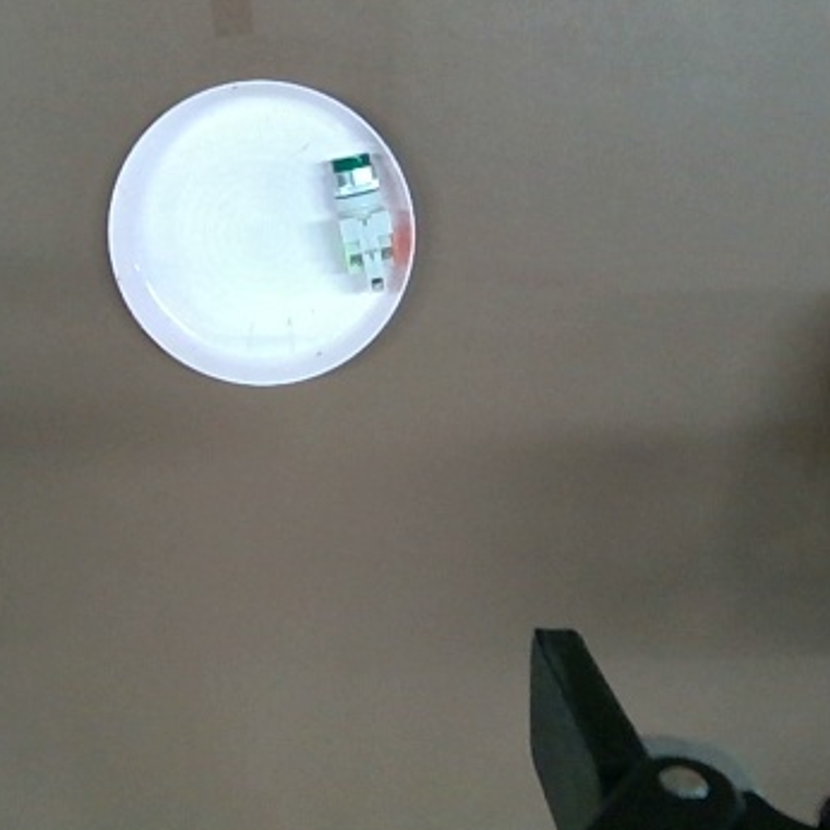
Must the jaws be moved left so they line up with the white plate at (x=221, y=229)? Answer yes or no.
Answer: Yes.
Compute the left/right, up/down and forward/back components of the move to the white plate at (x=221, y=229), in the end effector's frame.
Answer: Left 5.2 cm, then up 7.0 cm, then forward 41.8 cm.
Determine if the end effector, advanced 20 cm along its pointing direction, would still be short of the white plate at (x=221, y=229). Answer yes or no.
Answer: Yes.
